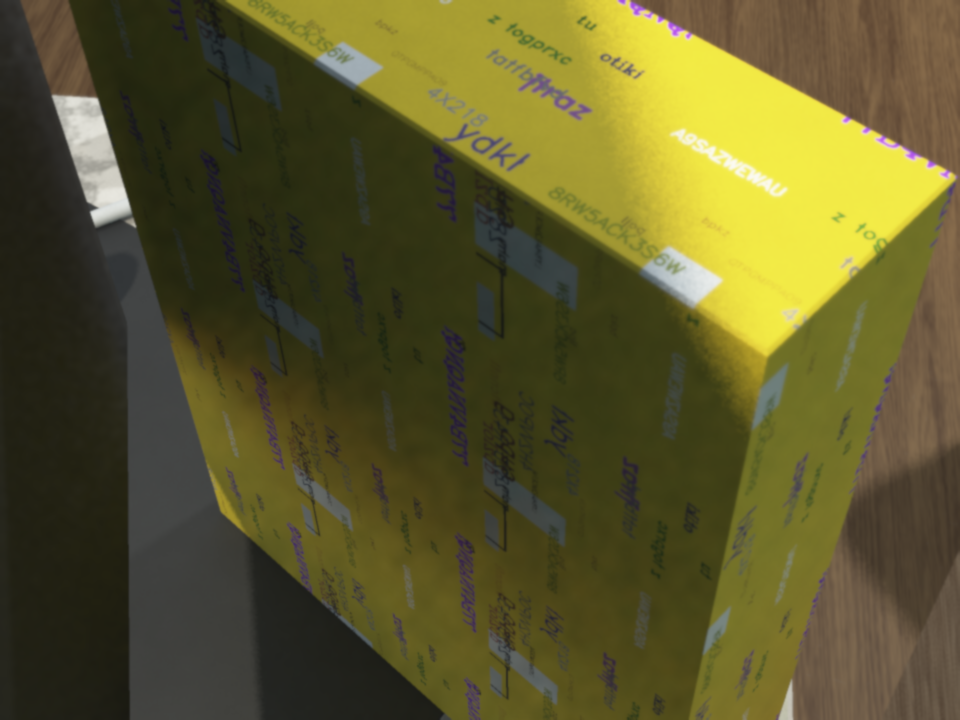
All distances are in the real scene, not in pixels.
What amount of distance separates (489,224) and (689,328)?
4.8cm

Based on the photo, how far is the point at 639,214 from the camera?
0.252 metres

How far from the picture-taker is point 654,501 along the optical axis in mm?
287

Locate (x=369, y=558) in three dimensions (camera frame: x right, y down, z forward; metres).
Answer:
(-0.035, 0.062, 0.439)

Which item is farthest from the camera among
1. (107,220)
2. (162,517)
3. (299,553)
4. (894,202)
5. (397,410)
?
(107,220)

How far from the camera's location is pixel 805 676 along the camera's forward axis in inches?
50.82

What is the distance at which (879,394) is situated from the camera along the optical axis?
30.3cm

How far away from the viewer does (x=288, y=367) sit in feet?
1.285

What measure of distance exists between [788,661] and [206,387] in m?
0.200

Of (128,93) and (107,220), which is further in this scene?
(107,220)

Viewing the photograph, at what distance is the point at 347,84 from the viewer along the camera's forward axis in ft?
0.910

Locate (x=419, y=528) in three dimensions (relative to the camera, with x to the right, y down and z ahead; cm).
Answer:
(-1.7, 4.7, 39.2)

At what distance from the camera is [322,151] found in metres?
0.301

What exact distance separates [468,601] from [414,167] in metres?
0.162

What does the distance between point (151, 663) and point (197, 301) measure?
15.1cm

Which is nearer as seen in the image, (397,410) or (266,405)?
(397,410)

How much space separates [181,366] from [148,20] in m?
0.160

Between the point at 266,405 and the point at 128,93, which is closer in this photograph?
the point at 128,93

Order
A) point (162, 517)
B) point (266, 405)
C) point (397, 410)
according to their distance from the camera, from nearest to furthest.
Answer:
1. point (397, 410)
2. point (266, 405)
3. point (162, 517)

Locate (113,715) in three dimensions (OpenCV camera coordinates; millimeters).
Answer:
(-90, 87, 345)

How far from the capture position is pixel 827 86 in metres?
1.813

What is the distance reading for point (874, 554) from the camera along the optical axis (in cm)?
137.1

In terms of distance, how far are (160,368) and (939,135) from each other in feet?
4.581
